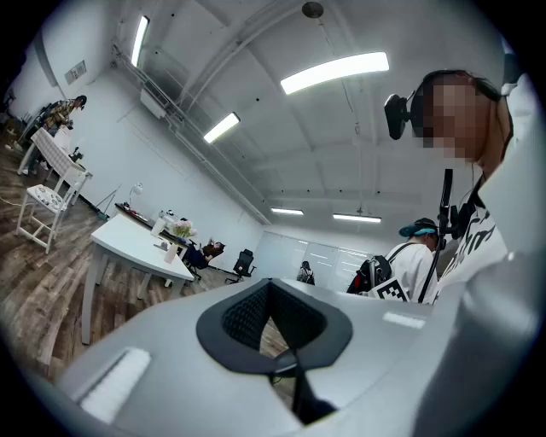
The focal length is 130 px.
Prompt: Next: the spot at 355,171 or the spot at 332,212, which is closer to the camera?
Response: the spot at 355,171

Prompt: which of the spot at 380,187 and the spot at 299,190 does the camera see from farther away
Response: the spot at 299,190

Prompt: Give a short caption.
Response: Wide-angle view of a busy workroom

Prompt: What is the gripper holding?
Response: It doesn't appear to be holding anything.

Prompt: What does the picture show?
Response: A fisheye view of a large white-walled room with wood-look flooring, tables, chairs, bright ceiling lights and several people, one of them close by on the right wearing headgear.

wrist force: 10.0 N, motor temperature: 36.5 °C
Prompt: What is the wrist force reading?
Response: 10.0 N

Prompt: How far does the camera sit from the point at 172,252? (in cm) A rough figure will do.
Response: 69 cm

